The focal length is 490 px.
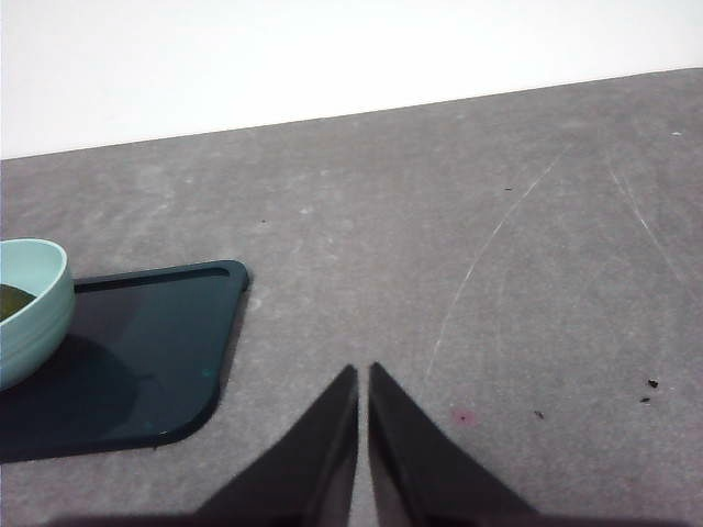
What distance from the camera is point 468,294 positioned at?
33.3 cm

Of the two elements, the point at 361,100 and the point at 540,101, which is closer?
the point at 540,101

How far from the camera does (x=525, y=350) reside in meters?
0.284

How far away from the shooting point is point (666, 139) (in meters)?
0.501

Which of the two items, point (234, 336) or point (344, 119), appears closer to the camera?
point (234, 336)

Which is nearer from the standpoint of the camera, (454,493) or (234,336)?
(454,493)

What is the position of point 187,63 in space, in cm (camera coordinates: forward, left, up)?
(65.8, 22.9, 26.3)

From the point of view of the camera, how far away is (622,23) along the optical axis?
2.142 ft

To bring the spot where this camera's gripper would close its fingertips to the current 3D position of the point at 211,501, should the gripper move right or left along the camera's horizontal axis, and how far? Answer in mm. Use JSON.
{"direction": "left", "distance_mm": 22}

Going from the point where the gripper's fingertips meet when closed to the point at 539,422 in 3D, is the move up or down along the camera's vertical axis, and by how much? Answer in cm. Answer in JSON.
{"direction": "down", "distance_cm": 4.9}

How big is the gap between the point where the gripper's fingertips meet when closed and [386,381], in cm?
1.4

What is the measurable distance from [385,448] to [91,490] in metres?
0.215

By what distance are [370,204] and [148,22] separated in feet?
1.351

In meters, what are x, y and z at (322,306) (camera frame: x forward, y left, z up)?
(0.340, 0.026, -0.031)

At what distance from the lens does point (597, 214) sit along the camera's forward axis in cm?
39.8

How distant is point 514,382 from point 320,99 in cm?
53.2

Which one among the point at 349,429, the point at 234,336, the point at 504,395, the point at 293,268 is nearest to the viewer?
the point at 349,429

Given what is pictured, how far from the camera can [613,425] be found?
0.237 m

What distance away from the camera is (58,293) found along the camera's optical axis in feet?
0.956

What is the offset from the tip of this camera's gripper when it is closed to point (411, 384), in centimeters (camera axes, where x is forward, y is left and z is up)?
(15.0, -2.7, -3.8)

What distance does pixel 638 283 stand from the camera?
0.321 meters

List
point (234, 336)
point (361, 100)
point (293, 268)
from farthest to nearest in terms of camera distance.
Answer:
1. point (361, 100)
2. point (293, 268)
3. point (234, 336)

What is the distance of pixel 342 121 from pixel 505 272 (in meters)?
0.404

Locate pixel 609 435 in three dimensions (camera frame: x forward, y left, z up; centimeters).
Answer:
(23.4, -11.7, -8.2)

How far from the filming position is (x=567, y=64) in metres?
0.678

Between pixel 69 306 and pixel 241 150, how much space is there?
36.0 centimetres
